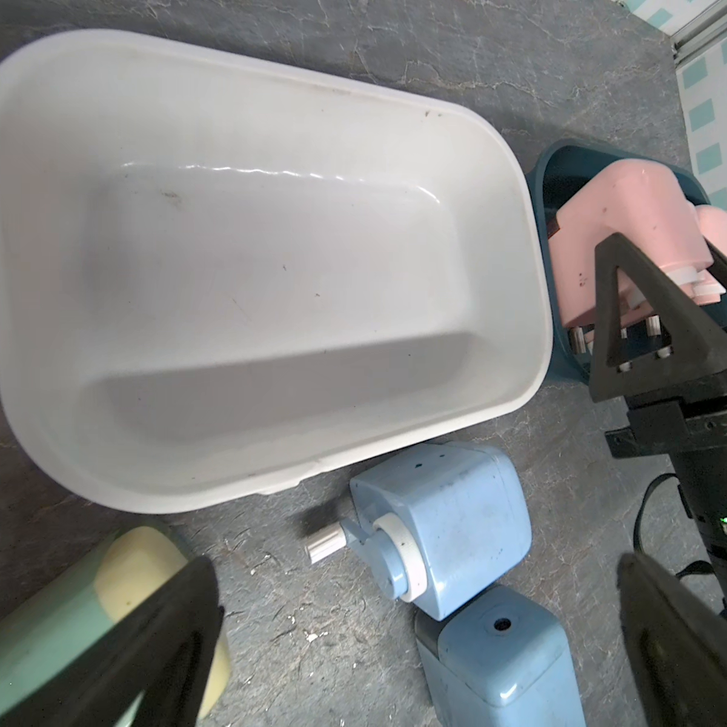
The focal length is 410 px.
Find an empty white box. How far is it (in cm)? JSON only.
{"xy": [16, 352], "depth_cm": 12.2}
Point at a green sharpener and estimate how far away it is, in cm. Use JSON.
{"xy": [79, 622], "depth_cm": 11.2}
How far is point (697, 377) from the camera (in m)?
0.17
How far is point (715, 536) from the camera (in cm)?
19.7
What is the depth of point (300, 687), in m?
0.21
